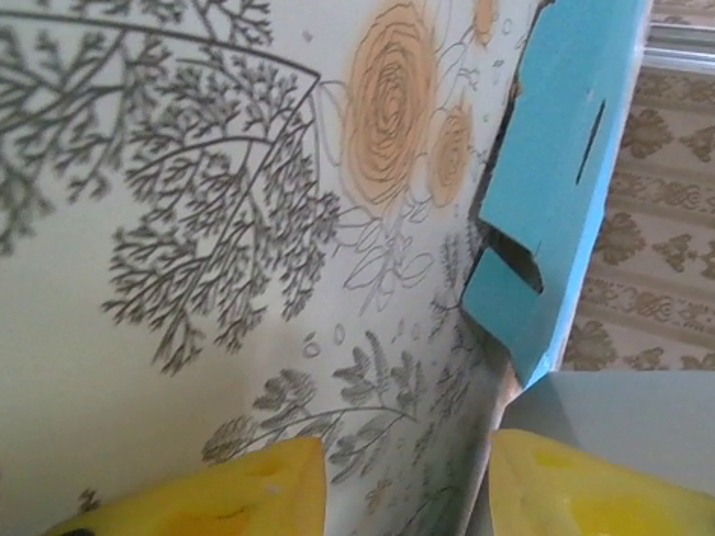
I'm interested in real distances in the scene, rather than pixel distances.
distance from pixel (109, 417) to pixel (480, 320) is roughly 0.152 m
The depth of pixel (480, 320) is 0.205 m.
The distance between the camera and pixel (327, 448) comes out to 0.130 m.
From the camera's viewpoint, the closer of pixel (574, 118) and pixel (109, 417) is pixel (109, 417).
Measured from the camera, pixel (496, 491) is 0.088 m away.
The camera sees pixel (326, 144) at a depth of 0.097 m.
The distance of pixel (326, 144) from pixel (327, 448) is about 0.068 m.
